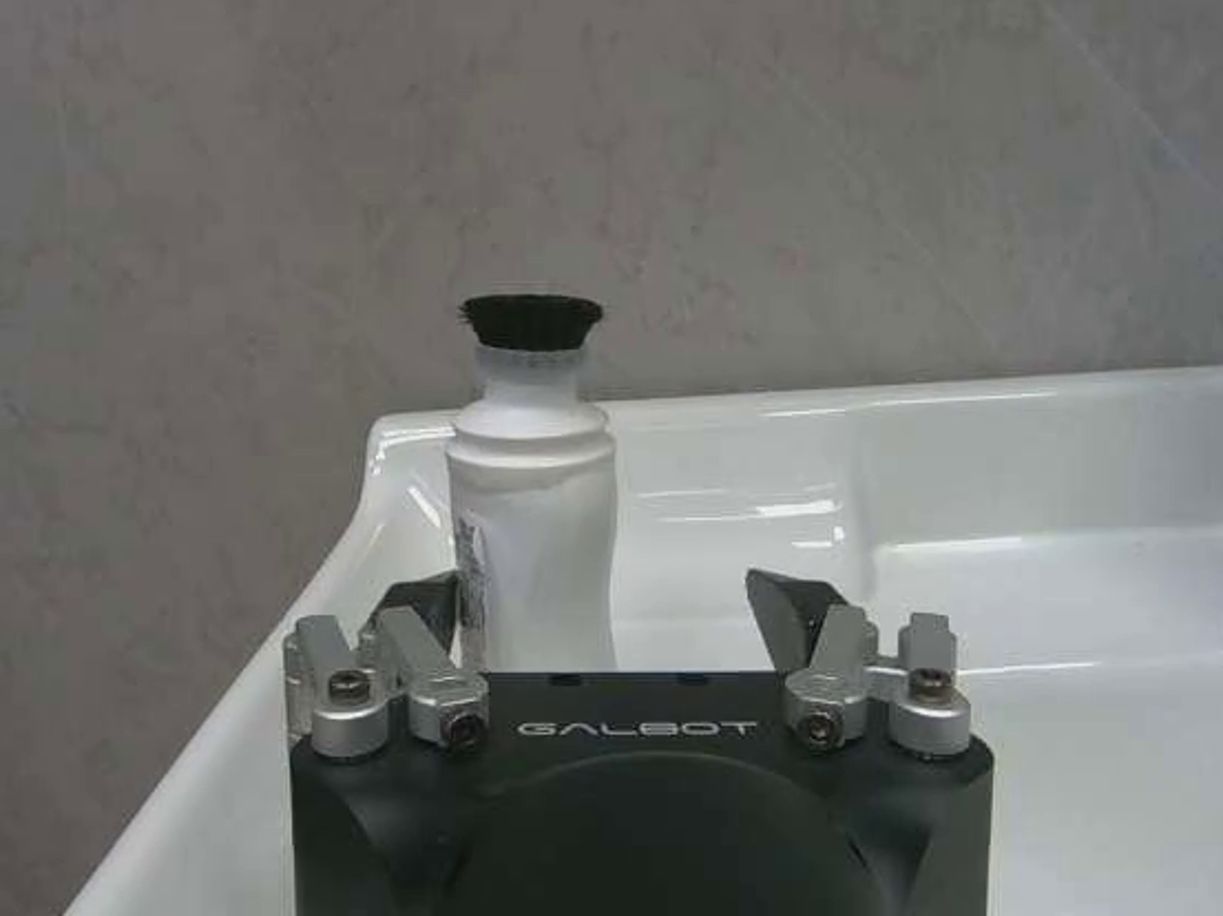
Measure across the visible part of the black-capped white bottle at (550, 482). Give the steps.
Actual size ≈ 3.8 cm
Edges: (450, 482), (615, 482)
Size in the image = 615 − 450 = 165 px
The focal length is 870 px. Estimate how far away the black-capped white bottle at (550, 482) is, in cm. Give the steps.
Distance from the camera = focal length × actual size / size in the image = 870 × 3.8 / 165 = 20.0 cm
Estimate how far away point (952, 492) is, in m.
0.389
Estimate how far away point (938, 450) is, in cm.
38.8
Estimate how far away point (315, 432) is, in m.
0.441
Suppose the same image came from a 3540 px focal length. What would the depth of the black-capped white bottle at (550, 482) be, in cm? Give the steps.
Distance from the camera = focal length × actual size / size in the image = 3540 × 3.8 / 165 = 81.5 cm
